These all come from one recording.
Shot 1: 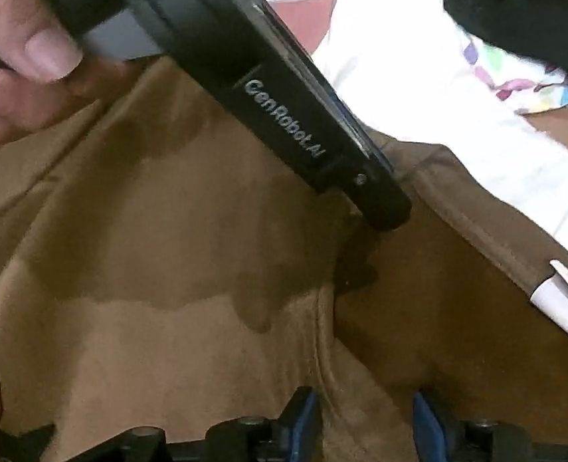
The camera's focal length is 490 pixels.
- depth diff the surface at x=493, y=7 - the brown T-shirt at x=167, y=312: 95 mm
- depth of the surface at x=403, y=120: 227 mm
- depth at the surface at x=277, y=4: 275 mm
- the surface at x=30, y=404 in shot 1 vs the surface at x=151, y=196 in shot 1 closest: The surface at x=30, y=404 in shot 1
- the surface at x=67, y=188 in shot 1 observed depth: 231 mm
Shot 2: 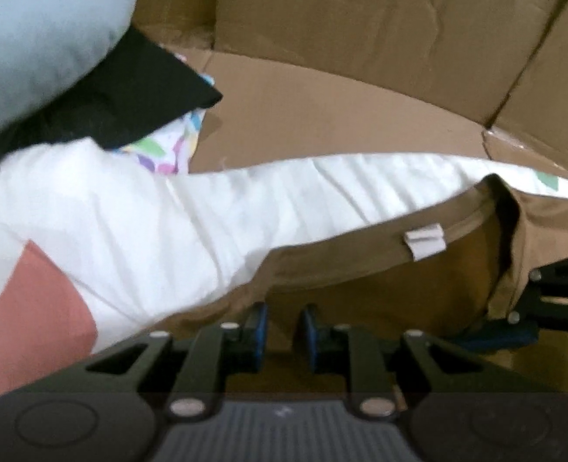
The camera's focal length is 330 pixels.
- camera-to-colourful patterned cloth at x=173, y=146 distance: 199 mm
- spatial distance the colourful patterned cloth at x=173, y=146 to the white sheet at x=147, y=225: 77 mm
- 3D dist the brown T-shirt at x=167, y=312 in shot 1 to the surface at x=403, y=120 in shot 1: 136 mm
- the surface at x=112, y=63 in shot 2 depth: 173 mm
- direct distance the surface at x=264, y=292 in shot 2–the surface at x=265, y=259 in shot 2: 17 mm
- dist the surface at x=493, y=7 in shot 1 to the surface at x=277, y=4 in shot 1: 132 mm
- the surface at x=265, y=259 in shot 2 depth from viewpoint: 159 mm
